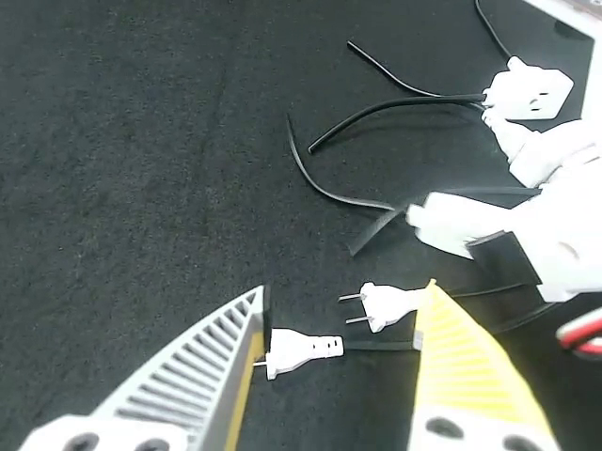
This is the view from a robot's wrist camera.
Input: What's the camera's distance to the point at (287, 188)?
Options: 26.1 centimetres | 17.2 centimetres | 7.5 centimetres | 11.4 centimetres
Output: 26.1 centimetres
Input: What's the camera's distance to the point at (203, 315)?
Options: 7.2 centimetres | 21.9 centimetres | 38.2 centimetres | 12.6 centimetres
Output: 21.9 centimetres
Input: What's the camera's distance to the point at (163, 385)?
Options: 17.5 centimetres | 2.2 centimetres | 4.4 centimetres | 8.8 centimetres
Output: 8.8 centimetres
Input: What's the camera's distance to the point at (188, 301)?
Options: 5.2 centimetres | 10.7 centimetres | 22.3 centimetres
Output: 22.3 centimetres
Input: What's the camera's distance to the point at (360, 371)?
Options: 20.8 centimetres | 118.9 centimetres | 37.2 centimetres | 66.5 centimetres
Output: 20.8 centimetres
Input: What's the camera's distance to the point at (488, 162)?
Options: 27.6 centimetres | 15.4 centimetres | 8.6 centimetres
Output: 27.6 centimetres
